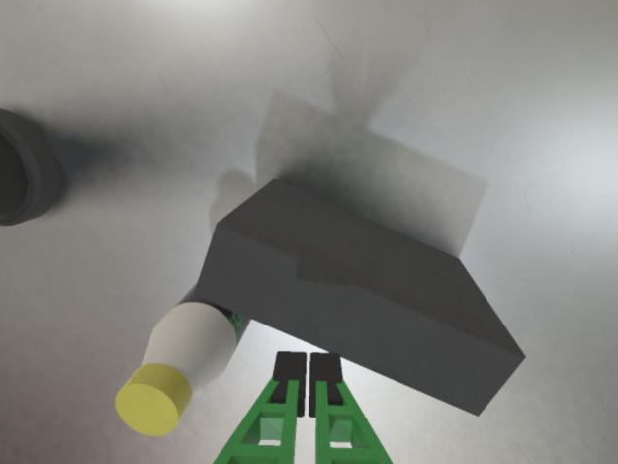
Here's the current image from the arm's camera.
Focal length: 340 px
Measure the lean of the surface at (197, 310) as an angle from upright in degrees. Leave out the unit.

0

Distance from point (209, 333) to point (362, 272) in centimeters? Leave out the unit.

9

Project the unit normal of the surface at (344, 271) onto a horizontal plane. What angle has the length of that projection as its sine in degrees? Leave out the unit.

90

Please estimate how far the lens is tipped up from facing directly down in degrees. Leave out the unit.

21

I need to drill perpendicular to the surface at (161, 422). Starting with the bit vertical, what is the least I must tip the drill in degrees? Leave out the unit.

0

